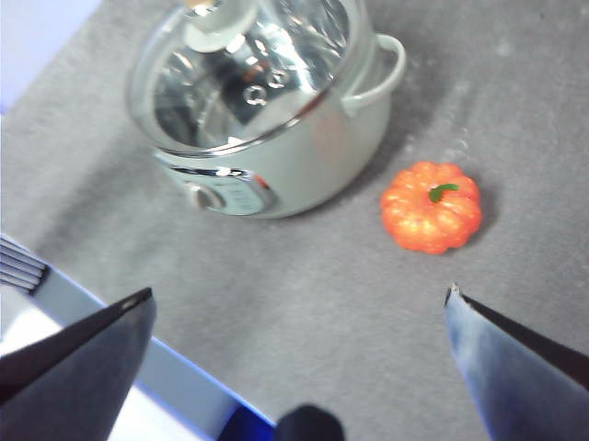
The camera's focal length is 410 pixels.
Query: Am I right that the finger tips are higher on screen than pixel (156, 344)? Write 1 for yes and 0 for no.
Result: 1.
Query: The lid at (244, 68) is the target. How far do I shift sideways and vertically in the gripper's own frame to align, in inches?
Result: Left: 2.6 in; up: 2.4 in.
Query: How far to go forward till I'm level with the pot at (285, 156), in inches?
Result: About 8.6 in.
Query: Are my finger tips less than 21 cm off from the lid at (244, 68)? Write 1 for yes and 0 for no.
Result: 0
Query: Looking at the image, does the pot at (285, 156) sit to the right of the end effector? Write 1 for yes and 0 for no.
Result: 0
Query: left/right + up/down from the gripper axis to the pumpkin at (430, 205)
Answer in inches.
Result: Right: 4.2 in; down: 1.6 in.
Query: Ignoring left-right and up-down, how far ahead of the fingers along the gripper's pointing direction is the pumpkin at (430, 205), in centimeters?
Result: About 20.6 cm.
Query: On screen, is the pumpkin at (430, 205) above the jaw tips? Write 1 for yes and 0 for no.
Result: 1.
